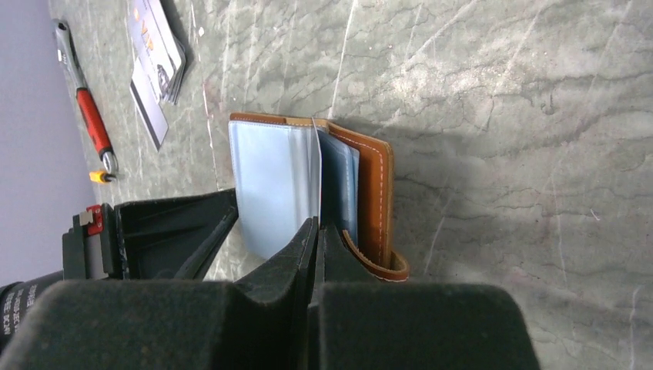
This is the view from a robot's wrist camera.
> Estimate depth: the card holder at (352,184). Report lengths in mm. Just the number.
135
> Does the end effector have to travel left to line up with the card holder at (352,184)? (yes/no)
No
